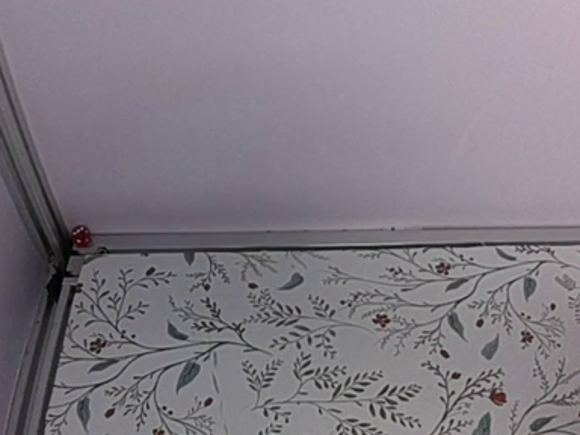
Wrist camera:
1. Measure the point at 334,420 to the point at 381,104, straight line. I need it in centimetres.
Approx. 27.2 centimetres.
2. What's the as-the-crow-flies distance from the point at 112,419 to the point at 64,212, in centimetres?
Approx. 24.3 centimetres.
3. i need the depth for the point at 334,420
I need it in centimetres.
Approx. 39.0 centimetres.
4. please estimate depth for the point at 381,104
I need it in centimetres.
Approx. 44.5 centimetres.
